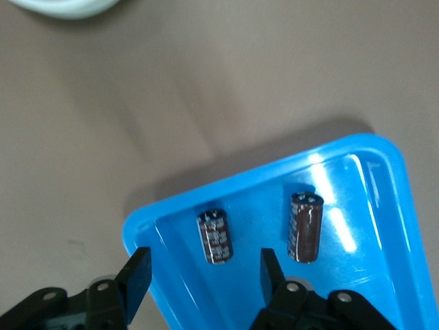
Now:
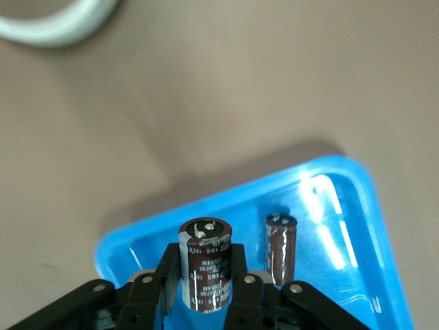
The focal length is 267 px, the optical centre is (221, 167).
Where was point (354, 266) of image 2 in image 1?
[379, 246]
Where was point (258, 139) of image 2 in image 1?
[285, 116]
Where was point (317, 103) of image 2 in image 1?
[348, 79]
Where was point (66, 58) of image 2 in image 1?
[90, 33]
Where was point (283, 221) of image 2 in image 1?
[309, 200]
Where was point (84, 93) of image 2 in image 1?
[108, 70]
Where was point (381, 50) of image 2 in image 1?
[421, 20]
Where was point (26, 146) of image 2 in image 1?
[52, 124]
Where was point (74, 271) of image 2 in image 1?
[100, 247]
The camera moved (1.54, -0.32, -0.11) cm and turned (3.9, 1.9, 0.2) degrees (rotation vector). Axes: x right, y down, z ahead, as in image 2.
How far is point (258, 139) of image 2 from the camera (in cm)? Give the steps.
Same point in image 1: (285, 116)
Lens distortion: small
Corrected for the turn = (285, 116) rotated by (-3.9, -1.9, -0.2) degrees = (275, 135)
Parallax in x = 275 − 258 = 17 px
Pixels from centre = 275 − 221 = 54 px
Depth = (focal length × move right − pixels from centre × move ahead) ÷ parallax = (267 × 1.54 − 54 × (-0.11)) ÷ 17 = (411.18 − (-5.94)) ÷ 17 = 417.12 ÷ 17 = 24.5 cm
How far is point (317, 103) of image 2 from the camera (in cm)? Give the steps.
Same point in image 1: (348, 79)
Lens distortion: small
Corrected for the turn = (348, 79) rotated by (-3.9, -1.9, -0.2) degrees = (335, 99)
Parallax in x = 335 − 317 = 18 px
Pixels from centre = 335 − 221 = 114 px
Depth = (focal length × move right − pixels from centre × move ahead) ÷ parallax = (267 × 1.54 − 114 × (-0.11)) ÷ 18 = (411.18 − (-12.54)) ÷ 18 = 423.72 ÷ 18 = 23.5 cm
